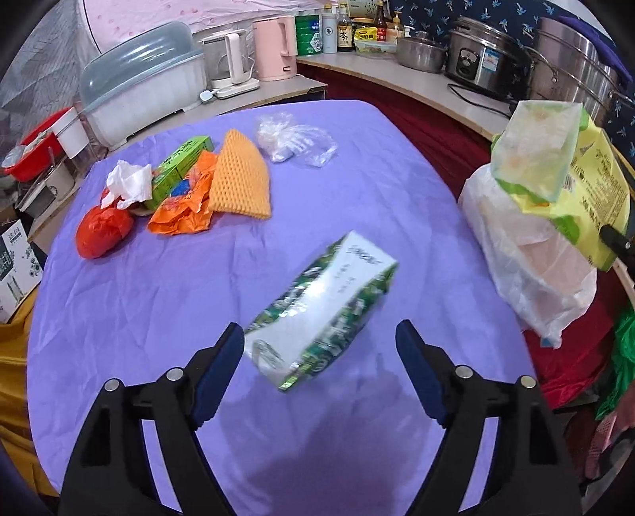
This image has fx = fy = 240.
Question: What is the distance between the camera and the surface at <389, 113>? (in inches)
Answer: 23.3

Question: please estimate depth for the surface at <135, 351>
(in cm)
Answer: 16.9

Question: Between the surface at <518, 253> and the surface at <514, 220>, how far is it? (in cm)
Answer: 4.1

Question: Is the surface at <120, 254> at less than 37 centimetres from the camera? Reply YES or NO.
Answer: YES

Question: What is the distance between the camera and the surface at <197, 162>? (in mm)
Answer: 304

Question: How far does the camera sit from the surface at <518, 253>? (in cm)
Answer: 19.2

